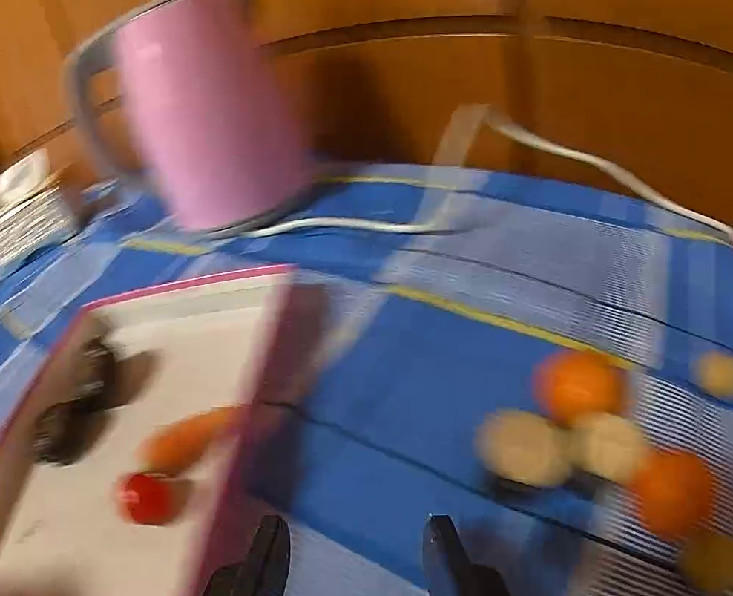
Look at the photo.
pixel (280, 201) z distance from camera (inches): 15.8
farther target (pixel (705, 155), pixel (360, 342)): pixel (705, 155)
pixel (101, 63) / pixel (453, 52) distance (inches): 12.5
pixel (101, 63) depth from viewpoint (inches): 12.8
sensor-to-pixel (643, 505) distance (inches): 5.6
